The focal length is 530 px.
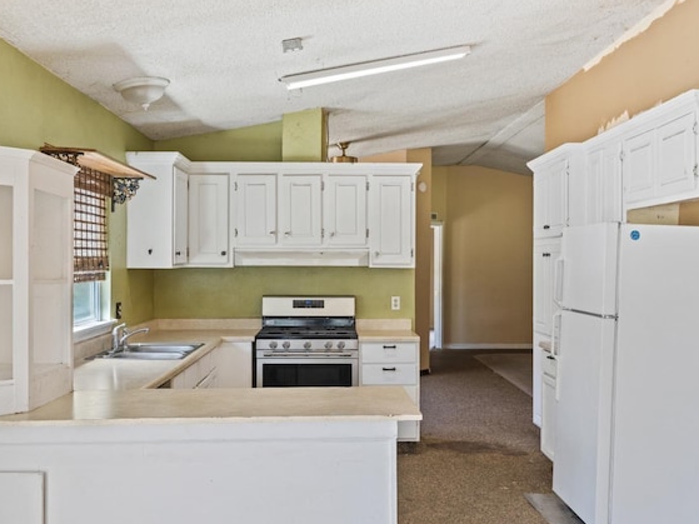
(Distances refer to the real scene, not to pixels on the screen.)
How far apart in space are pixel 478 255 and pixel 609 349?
5.92 meters

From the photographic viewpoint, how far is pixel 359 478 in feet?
6.15

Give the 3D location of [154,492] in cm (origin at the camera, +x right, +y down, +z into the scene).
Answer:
(-68, 81, 185)

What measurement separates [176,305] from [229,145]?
1.45 meters

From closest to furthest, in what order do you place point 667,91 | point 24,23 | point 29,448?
point 29,448
point 24,23
point 667,91

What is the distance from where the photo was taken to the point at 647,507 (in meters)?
2.56

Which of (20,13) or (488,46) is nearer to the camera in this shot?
(20,13)

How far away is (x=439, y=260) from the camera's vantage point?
27.7 feet

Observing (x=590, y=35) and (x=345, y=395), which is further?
(x=590, y=35)

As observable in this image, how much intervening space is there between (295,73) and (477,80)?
60.4 inches

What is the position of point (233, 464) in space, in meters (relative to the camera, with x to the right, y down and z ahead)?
(-0.41, 0.72, 1.87)

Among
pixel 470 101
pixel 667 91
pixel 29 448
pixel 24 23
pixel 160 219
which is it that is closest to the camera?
pixel 29 448

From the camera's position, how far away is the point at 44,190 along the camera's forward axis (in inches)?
77.1

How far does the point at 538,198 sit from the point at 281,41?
250 cm

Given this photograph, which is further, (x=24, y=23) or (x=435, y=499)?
(x=435, y=499)

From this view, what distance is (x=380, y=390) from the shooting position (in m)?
2.19

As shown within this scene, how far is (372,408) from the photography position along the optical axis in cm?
192

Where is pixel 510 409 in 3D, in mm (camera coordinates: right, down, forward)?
(1547, 1416, 5119)

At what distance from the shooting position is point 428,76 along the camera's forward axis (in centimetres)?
382

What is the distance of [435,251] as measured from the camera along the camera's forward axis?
853 cm

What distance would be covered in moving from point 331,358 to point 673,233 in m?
2.38

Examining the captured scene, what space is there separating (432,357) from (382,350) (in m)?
4.03

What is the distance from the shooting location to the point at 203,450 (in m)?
1.87
